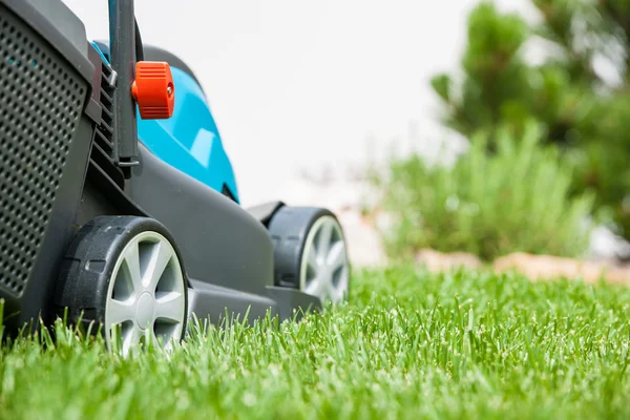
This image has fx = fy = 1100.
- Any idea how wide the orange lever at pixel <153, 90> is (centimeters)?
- 5.2 centimeters or so.
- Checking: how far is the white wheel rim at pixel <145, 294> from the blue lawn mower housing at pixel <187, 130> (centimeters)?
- About 37.8 centimeters apart.
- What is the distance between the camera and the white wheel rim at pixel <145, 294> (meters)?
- I'd estimate 1.280 meters.
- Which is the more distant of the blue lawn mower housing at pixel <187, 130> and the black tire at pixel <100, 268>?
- I think the blue lawn mower housing.
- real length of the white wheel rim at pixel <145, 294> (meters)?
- Roughly 0.147 meters at its longest.
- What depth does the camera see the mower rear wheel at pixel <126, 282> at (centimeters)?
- Around 125.9 centimeters.
